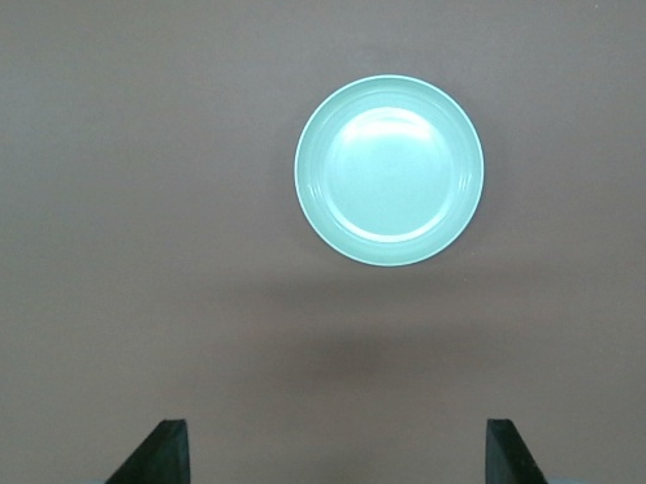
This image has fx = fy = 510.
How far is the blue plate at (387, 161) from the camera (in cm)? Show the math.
Physical size ≈ 19.7 cm
Edges: (389, 76), (389, 266)
Apparent size = 266 - 76 = 190 px
Distance = focal length · physical size / apparent size = 510 · 19.7 / 190 = 52.9 cm
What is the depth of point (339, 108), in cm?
52.8
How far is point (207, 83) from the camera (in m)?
0.539
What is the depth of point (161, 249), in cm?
56.6
